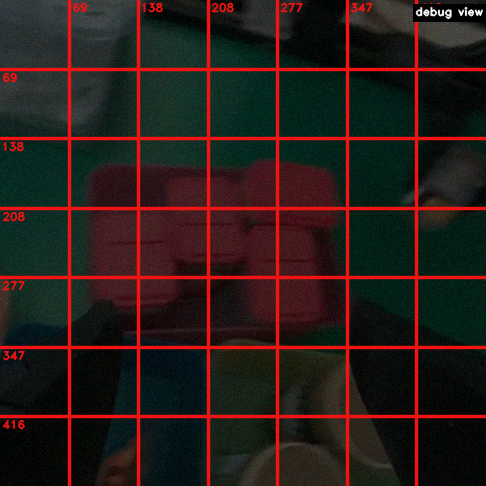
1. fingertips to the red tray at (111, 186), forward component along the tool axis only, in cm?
21.5 centimetres
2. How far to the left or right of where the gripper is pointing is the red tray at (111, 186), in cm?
Left by 7.0 centimetres
